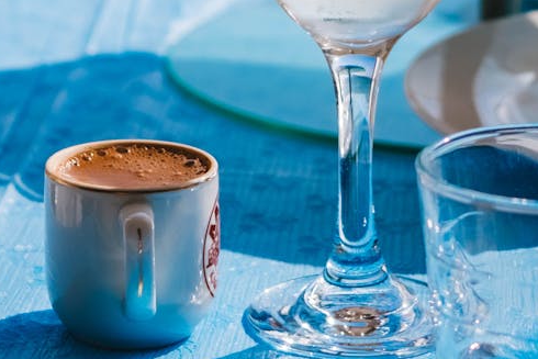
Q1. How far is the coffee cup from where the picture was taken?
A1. around 0.693 m

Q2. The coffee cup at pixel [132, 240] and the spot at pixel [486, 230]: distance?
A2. around 0.124 m

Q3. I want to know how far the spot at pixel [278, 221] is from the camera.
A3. around 0.797 m

